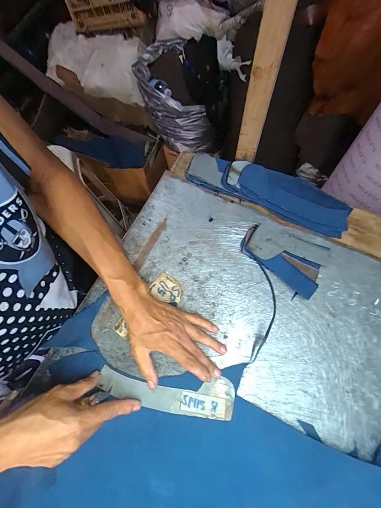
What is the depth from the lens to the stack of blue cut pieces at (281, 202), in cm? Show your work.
Opposite edges: (228, 171), (345, 230)
Actual span across the view ≈ 25.3 cm
Span in the image = √((345 - 228)² + (230 - 171)²) = 131 px
Focal length ≈ 240 px
Distance = focal length × actual span / span in the image = 240 × 25.3 / 131 = 46.4 cm
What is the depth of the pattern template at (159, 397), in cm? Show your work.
Opposite edges: (97, 382), (234, 400)
Actual span across the view ≈ 20.9 cm
Span in the image = √((234 - 97)² + (400 - 382)²) = 138 px
Distance = focal length × actual span / span in the image = 240 × 20.9 / 138 = 36.3 cm
